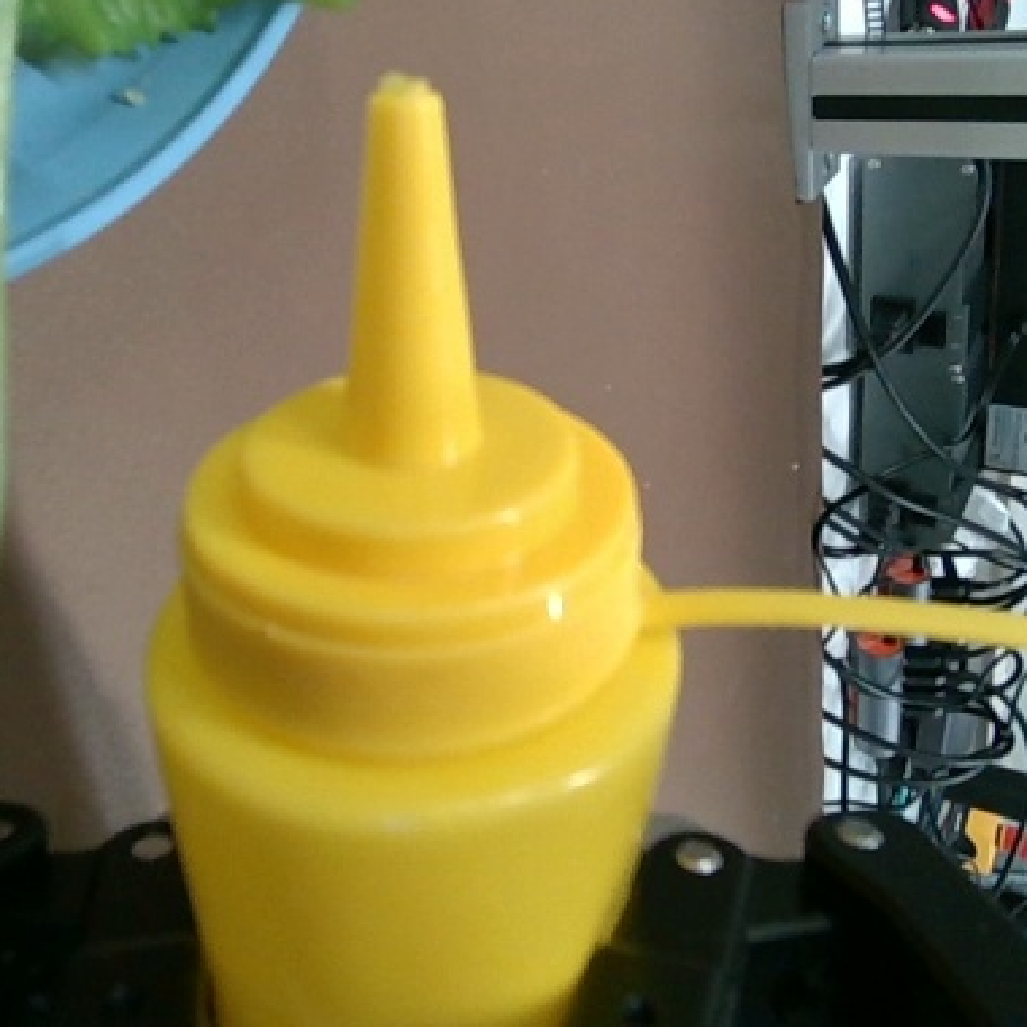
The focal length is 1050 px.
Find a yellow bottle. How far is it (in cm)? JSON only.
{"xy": [414, 687], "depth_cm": 7.7}
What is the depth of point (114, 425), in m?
0.162
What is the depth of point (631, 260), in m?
0.311
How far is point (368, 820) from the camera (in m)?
0.077
